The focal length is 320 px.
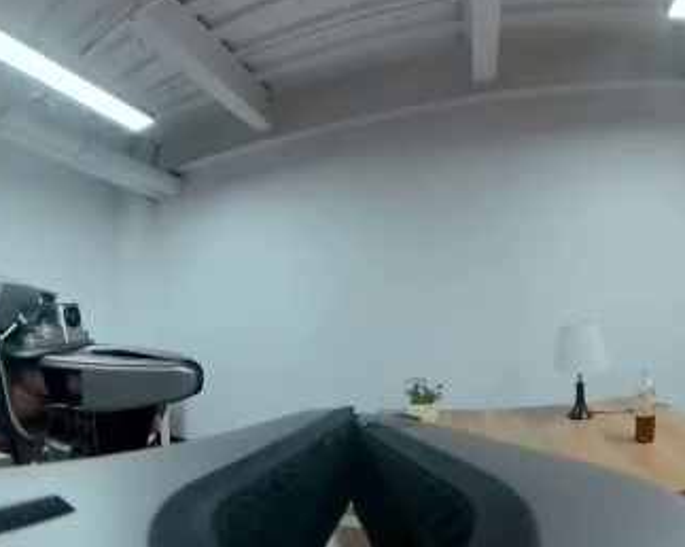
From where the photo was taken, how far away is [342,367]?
2.062 meters

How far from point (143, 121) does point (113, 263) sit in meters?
1.773

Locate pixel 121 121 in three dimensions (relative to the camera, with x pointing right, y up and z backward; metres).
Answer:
(-1.352, 0.903, -1.606)

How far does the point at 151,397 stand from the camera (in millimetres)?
180

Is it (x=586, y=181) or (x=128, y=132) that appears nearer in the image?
(x=586, y=181)

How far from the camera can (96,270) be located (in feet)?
8.655

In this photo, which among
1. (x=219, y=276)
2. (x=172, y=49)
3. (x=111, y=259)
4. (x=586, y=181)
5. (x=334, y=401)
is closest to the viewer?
(x=172, y=49)

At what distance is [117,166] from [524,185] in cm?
297.7

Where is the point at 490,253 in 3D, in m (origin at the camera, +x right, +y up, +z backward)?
(0.879, 0.114, -1.780)

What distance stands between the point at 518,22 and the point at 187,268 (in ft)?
10.158

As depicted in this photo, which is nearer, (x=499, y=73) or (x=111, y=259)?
(x=499, y=73)

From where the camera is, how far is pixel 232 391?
2.373m

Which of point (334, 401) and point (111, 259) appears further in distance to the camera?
point (111, 259)

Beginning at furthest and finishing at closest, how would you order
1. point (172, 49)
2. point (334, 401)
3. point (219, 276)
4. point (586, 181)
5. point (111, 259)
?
point (111, 259), point (219, 276), point (334, 401), point (586, 181), point (172, 49)

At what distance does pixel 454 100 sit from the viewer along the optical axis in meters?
1.806

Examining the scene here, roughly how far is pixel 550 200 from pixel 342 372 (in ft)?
5.540

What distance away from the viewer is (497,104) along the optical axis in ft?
5.921

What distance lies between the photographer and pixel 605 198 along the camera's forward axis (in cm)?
153.9

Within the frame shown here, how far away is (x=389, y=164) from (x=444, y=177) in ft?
1.252

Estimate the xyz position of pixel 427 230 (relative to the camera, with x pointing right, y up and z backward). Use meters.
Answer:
(0.528, 0.269, -1.931)

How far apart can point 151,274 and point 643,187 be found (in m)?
3.943

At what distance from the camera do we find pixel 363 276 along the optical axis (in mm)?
2057

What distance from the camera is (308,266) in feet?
7.247
